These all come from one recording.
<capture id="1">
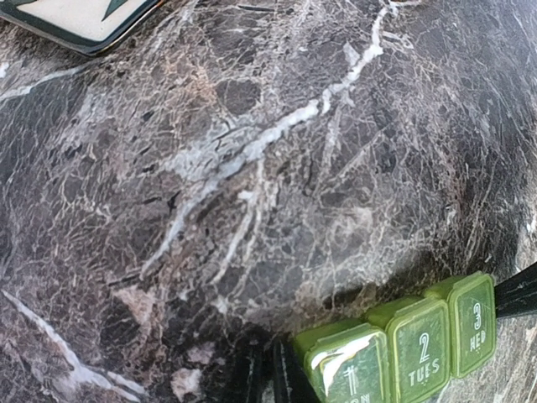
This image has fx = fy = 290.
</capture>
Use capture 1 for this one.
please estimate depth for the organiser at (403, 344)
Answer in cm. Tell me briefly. The camera is 8.0 centimeters from the organiser at (403, 344).
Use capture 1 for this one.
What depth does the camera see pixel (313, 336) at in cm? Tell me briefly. Depth: 9.0 centimeters.
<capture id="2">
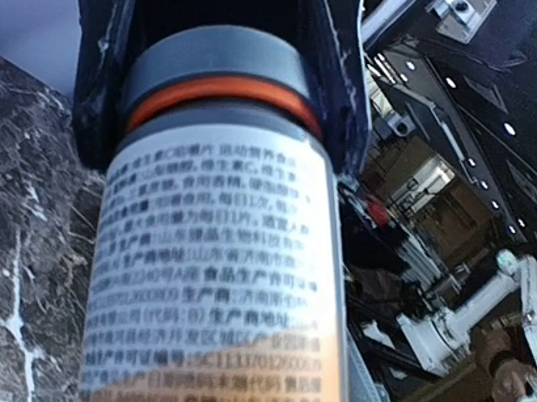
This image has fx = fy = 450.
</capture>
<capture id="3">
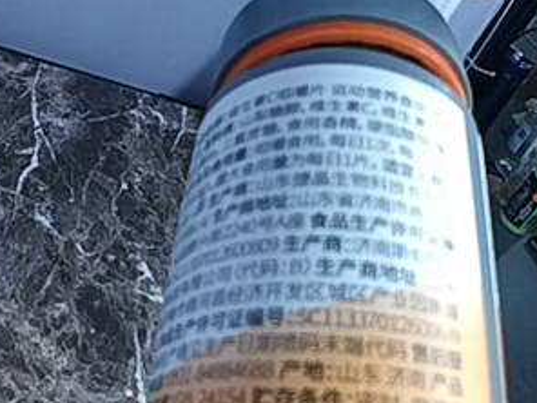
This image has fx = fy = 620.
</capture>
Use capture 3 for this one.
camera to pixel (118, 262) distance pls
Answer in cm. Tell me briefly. The depth is 48.8 centimeters.
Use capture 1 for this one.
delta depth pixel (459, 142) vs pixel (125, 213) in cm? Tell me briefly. Pixel (459, 142) is farther by 3.2 centimeters.
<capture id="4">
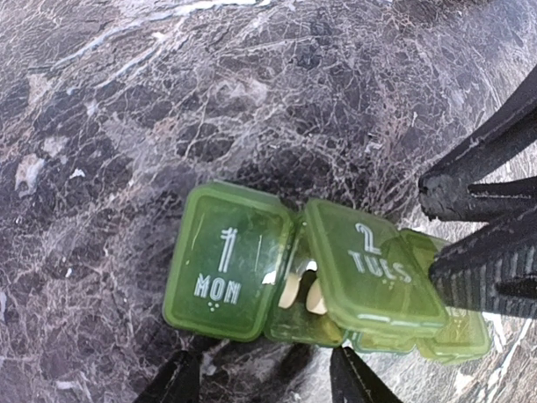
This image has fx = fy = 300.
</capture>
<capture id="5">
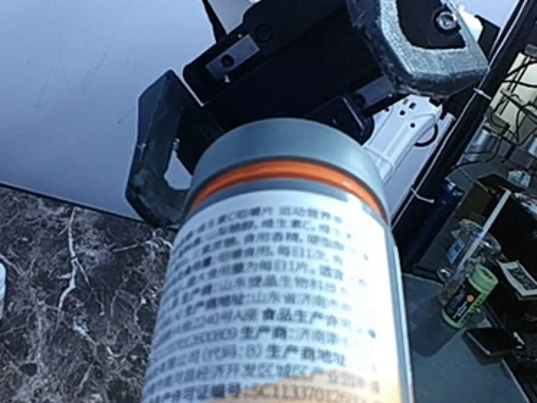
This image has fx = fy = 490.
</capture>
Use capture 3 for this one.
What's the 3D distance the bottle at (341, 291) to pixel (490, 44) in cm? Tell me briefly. approx 78.0 centimeters
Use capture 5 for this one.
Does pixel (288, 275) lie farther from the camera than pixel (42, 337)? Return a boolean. False
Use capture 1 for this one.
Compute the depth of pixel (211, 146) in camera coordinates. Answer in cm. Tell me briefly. It's about 10.2 centimeters away.
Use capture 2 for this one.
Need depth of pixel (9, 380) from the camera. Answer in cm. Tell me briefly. 24.4 centimeters or so.
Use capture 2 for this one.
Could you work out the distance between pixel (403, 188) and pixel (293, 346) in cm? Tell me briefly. Just about 511.1 centimeters.
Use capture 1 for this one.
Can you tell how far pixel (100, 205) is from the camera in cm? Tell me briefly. Close to 9.2 centimeters.
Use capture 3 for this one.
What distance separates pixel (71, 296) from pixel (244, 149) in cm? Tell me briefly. Looks like 39.0 centimeters.
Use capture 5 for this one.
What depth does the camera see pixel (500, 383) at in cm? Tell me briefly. Somewhere near 71.5 centimeters.
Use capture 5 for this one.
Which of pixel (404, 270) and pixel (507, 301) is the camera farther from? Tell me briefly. The more distant is pixel (507, 301).
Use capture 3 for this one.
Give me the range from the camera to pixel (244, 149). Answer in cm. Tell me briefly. The camera is 8.8 centimeters from pixel (244, 149).
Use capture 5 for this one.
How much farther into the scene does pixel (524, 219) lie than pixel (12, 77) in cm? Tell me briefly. Something like 268.1 centimeters.
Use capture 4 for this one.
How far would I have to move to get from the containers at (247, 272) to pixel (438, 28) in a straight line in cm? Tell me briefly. It comes to 17.1 centimeters.
